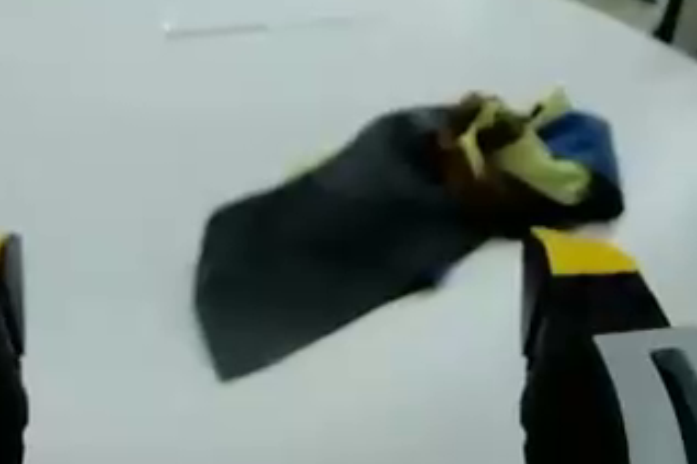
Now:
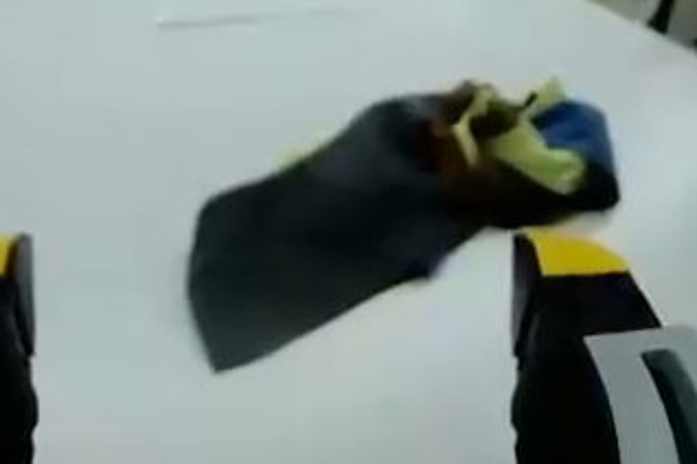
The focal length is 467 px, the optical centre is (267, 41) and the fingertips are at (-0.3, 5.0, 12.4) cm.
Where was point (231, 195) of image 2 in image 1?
[238, 206]
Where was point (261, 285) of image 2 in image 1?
[270, 295]
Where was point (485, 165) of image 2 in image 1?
[491, 177]
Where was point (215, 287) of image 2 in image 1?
[223, 297]
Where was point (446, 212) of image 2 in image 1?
[452, 223]
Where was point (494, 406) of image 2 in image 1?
[501, 411]
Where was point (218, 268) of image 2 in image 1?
[225, 278]
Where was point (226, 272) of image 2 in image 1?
[234, 282]
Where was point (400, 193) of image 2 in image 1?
[407, 205]
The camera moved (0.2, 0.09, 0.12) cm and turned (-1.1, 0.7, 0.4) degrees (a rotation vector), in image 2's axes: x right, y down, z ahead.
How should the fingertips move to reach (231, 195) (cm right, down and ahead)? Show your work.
In image 1: (238, 206)
Lens distortion: small
With the camera's turn undone = (238, 206) rotated by (1.1, -0.7, -0.4) degrees = (234, 196)
Shift in x = 234 - 231 = 3 px, too small to triangulate
Depth: about 25.7 cm
Right of the camera: about -2.1 cm
Down from the camera: about 8.8 cm
From the fingertips = (right, down, depth) - fingertips = (-2.1, 8.8, 25.7) - (-0.3, 5.0, 12.4) = (-1.8, 3.8, 13.3) cm
Would closing now pinch that exact spot? no
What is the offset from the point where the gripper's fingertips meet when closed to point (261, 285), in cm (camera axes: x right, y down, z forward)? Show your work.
In image 1: (270, 295)
Lens distortion: too large to triangulate
Depth: about 21.0 cm
Right of the camera: about -0.3 cm
Down from the camera: about 12.2 cm
From the fingertips = (right, down, depth) - fingertips = (-0.3, 12.2, 21.0) - (-0.3, 5.0, 12.4) = (0.0, 7.2, 8.6) cm
Would closing now pinch that exact spot? no
